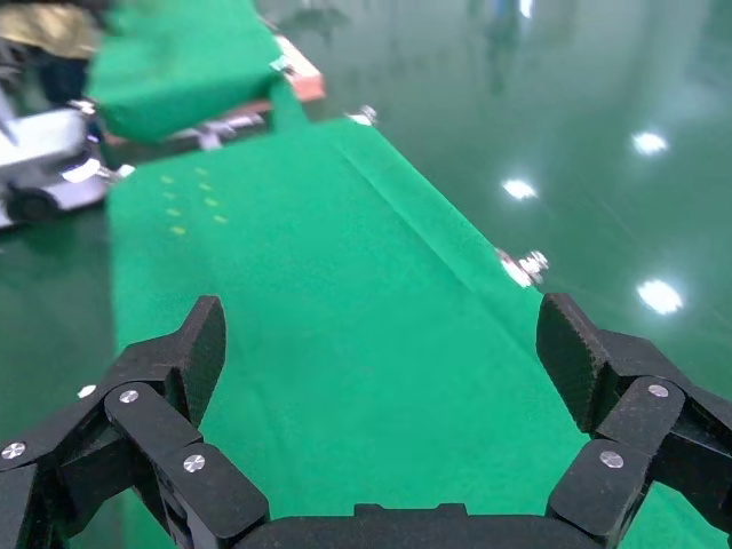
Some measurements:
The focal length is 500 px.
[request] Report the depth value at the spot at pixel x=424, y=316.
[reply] I'd say 67.4 cm.
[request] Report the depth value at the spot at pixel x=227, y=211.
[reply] I'd say 89.0 cm.
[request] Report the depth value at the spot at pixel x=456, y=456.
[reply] I'd say 53.5 cm.
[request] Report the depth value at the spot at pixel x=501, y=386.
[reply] I'd say 58.9 cm.
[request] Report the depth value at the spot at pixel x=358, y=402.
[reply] I'd say 59.2 cm.
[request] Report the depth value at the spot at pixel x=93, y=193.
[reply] I'd say 185.2 cm.
